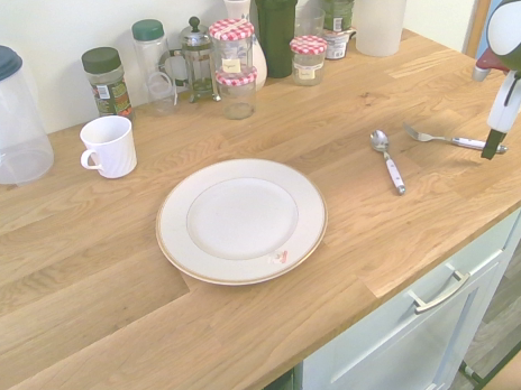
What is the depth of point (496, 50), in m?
0.561
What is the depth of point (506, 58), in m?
0.551
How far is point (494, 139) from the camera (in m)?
0.738
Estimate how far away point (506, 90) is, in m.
0.644
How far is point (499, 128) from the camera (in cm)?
66.9
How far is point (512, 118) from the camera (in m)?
0.652
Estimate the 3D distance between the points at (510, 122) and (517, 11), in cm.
19.3
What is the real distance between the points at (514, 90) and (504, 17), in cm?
14.2
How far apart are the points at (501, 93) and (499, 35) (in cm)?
12.9
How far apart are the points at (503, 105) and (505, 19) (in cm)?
15.9
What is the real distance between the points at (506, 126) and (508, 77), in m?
0.073
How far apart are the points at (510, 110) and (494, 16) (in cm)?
15.8
